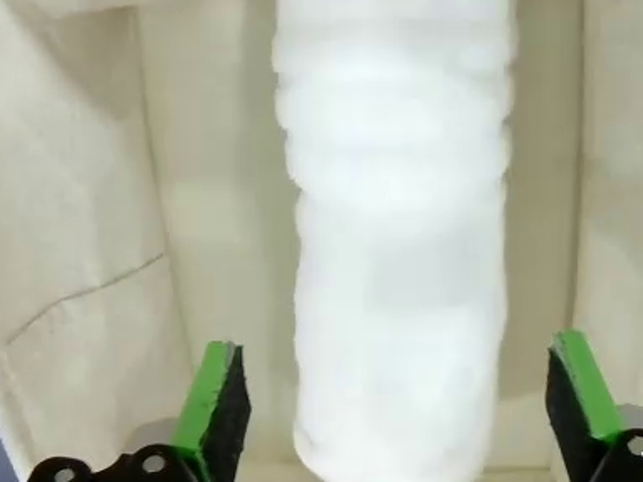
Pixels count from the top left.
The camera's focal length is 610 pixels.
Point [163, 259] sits 0.299 metres from the camera.
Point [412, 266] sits 0.189 metres from the camera.
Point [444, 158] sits 0.175 metres from the camera.
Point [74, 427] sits 0.230 metres from the camera.
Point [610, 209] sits 0.212 metres from the camera.
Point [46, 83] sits 0.206 metres from the camera.
